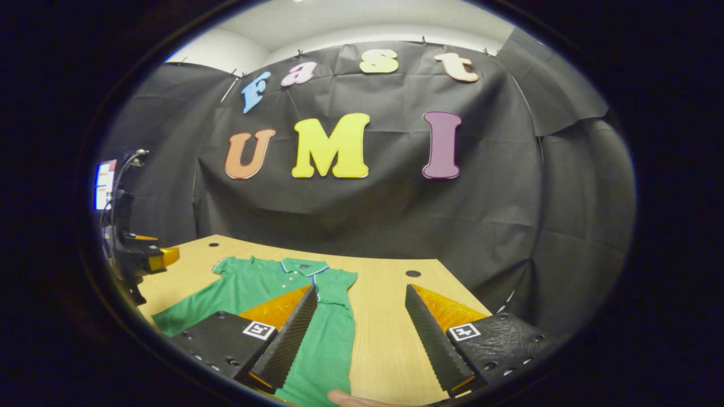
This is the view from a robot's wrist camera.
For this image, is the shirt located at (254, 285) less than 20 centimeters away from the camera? nope
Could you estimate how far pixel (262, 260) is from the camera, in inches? 21.6 inches
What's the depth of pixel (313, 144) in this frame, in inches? 27.8 inches
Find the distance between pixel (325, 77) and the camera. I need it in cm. 66.3 centimeters
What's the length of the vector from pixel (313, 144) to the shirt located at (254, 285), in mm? 643 millimeters
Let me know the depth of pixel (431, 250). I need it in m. 0.693 meters
